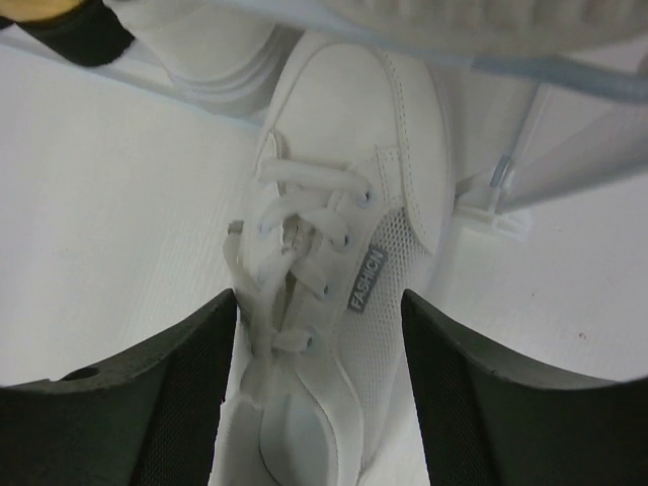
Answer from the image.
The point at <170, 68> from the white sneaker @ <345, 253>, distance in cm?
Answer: Roughly 12.5 cm
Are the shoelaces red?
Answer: No, the shoelaces are white.
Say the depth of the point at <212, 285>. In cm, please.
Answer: Roughly 24.0 cm
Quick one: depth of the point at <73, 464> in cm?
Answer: Roughly 5.7 cm
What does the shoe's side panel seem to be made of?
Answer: It seems to be made of a perforated or mesh-like material.
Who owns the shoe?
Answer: I can't tell from the photo who owns the shoe.
